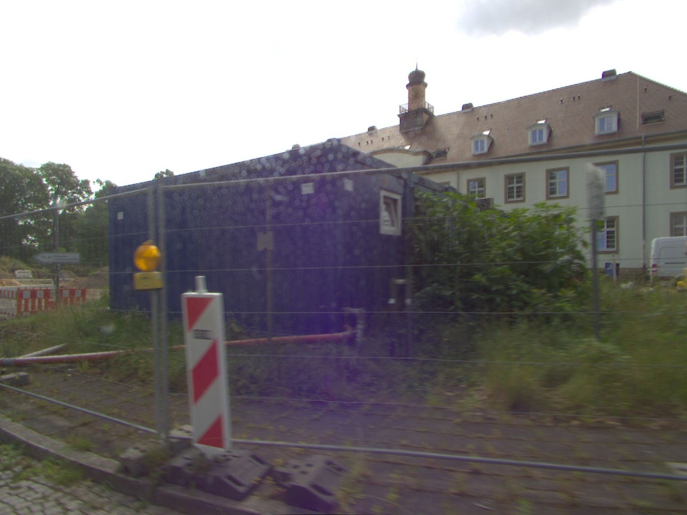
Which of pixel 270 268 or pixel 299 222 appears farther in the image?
pixel 299 222

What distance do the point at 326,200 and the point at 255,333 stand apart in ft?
7.17

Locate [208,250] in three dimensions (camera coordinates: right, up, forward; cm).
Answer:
(-237, 12, 727)

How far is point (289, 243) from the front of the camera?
6.28m

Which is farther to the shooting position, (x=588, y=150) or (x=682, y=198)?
(x=682, y=198)

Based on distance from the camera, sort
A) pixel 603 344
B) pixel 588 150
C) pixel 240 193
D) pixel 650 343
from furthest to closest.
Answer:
1. pixel 240 193
2. pixel 650 343
3. pixel 603 344
4. pixel 588 150

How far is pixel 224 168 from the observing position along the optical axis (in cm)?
702

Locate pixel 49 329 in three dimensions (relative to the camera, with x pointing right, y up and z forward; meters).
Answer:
(-5.37, -1.26, 7.37)

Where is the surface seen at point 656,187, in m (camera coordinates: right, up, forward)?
(20.59, 4.42, 29.19)

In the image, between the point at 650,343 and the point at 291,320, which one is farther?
the point at 291,320

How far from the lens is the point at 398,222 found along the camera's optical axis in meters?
7.51

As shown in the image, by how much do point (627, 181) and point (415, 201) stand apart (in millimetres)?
28578

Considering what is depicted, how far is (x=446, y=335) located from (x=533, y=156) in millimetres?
3618

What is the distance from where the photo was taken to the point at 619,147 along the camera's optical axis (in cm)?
252

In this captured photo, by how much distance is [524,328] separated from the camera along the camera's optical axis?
5507 millimetres

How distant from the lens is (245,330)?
264 inches

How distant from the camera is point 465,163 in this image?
2.67m

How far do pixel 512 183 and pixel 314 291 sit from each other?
3206 centimetres

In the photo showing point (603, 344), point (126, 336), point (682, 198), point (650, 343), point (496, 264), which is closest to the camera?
point (603, 344)

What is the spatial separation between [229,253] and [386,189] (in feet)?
9.20

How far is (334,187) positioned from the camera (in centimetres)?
579

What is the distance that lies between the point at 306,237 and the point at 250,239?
1.15 metres

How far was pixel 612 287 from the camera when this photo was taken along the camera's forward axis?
30.4 feet
